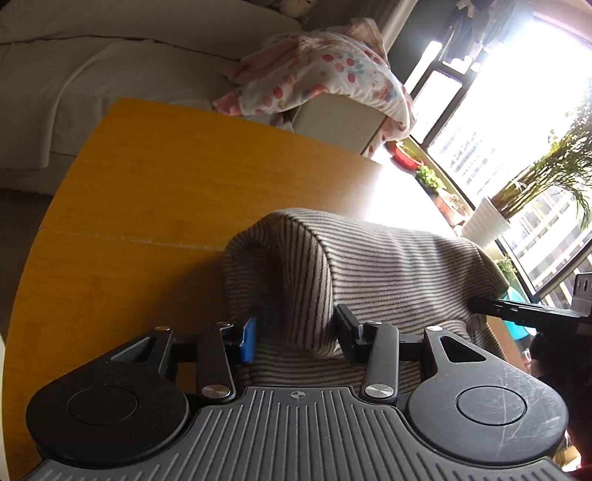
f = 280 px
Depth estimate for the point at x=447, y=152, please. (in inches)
99.0 inches
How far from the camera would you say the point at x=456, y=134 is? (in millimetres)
2385 millimetres
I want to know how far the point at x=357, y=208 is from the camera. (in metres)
0.357 metres
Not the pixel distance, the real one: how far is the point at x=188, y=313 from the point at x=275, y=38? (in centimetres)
97.8 centimetres
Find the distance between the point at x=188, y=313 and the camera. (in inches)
6.6 inches
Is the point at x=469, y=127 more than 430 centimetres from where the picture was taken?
no
